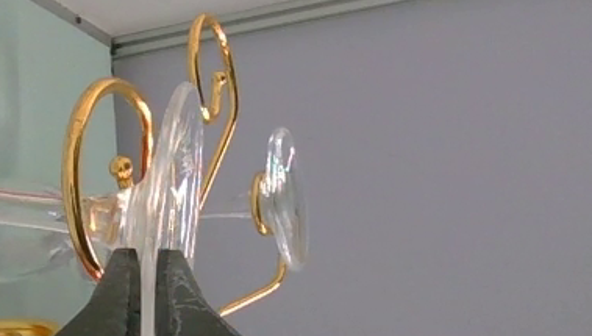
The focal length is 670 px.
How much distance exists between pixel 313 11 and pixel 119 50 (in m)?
0.306

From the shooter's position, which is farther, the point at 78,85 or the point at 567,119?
the point at 567,119

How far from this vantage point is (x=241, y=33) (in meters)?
1.019

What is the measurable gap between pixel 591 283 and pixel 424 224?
0.207 meters

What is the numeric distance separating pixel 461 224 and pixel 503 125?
0.140 meters

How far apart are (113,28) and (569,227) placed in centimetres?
68.0

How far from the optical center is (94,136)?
89.2 cm

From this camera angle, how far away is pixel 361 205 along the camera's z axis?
3.182ft

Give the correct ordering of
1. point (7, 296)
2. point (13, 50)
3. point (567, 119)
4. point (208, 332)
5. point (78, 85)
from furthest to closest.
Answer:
point (567, 119), point (78, 85), point (13, 50), point (7, 296), point (208, 332)

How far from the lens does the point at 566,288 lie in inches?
36.15

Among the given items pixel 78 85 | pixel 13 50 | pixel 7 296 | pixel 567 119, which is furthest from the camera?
pixel 567 119

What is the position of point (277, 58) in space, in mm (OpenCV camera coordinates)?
(-32, -162, 1010)

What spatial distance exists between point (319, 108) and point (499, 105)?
0.234 metres

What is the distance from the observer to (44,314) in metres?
0.713

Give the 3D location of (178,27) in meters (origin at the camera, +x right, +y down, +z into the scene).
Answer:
(-0.180, -0.214, 1.011)

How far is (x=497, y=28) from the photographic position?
3.155ft

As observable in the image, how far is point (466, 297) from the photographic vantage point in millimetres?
935

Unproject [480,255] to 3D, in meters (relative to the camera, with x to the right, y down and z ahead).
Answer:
(0.233, 0.115, 0.939)

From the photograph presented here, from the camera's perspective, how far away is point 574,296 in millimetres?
916

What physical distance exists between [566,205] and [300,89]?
37.5cm

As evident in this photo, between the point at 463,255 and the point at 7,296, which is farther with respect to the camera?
the point at 463,255

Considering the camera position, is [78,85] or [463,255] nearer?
[78,85]

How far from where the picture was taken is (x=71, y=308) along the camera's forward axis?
775mm
